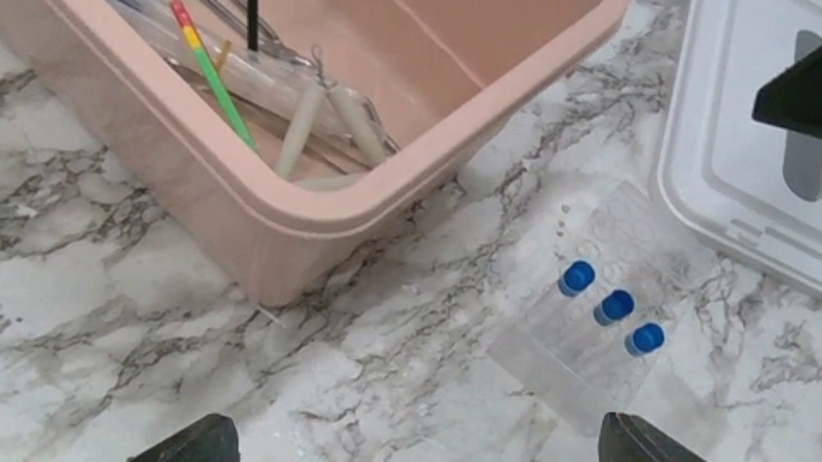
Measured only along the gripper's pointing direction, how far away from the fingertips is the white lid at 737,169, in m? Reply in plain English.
Projected onto the approach axis, the distance from the fingertips to the white lid at 737,169 comes to 0.332 m.

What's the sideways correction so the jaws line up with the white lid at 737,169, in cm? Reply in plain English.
Seen from the wrist camera, the white lid at 737,169 is offset from the fingertips by 20.1 cm to the right.

